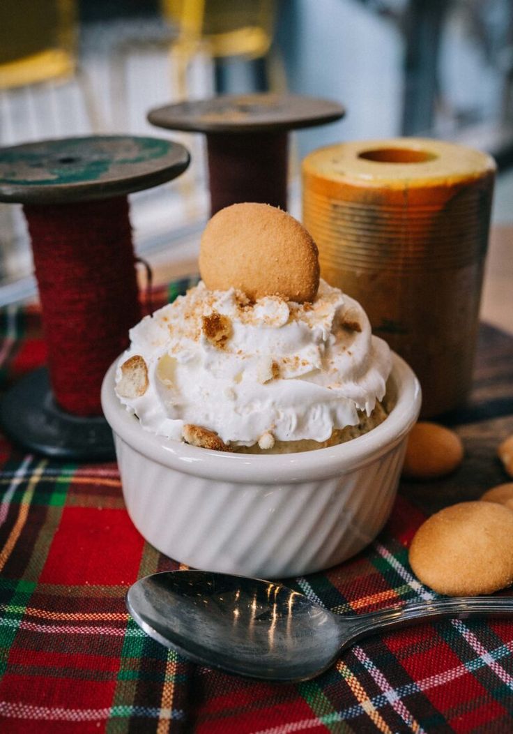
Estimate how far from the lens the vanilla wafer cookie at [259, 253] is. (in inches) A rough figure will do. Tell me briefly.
Depth: 14 in.
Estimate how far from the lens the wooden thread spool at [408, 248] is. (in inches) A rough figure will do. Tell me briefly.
Depth: 16 in.
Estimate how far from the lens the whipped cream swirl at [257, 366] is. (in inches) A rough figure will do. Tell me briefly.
Depth: 13 in.
